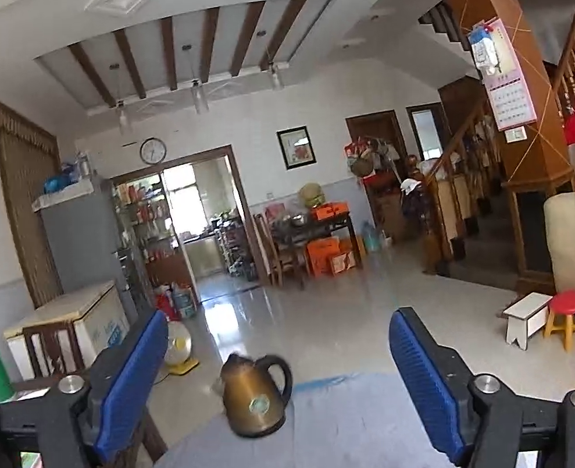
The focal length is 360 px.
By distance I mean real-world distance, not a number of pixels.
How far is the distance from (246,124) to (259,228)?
1488 millimetres

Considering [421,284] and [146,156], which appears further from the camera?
[146,156]

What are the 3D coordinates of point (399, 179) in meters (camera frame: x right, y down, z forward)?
(1.800, -0.856, 5.472)

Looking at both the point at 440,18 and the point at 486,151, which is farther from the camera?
the point at 440,18

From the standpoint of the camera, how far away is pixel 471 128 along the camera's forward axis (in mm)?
3405

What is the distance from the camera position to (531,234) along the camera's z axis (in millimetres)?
2087

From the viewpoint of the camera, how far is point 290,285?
456.5 centimetres

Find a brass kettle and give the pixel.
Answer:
(255, 394)

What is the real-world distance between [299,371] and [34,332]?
169.3cm

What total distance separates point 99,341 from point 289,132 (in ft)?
13.34

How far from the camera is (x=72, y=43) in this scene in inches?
83.02

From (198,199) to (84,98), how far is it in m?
2.18

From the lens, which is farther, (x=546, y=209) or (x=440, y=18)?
(x=440, y=18)

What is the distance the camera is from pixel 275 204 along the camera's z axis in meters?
5.02

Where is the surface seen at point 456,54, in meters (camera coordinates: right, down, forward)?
(2.607, -2.696, 4.508)

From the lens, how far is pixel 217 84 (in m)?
4.16

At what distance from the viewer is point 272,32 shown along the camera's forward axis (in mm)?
3259

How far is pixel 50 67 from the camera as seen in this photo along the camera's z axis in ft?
7.55
